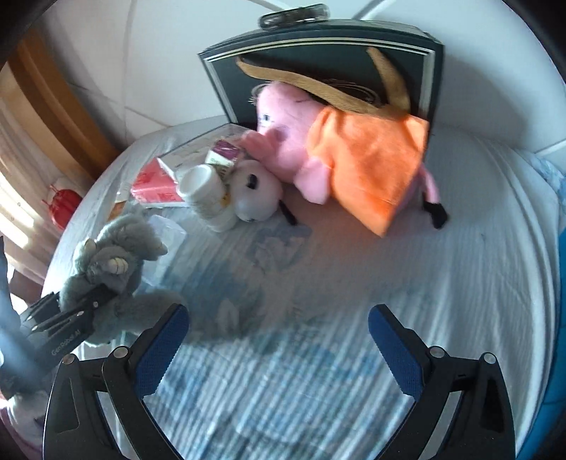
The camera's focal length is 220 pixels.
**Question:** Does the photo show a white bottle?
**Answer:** yes

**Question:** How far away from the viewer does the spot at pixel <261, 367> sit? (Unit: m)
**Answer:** 0.189

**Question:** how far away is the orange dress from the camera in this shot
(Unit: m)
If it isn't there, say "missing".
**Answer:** 0.156

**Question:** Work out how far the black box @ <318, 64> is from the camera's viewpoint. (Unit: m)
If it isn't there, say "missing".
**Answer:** 0.154

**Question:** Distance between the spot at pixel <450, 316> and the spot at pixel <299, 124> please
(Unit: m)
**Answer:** 0.234

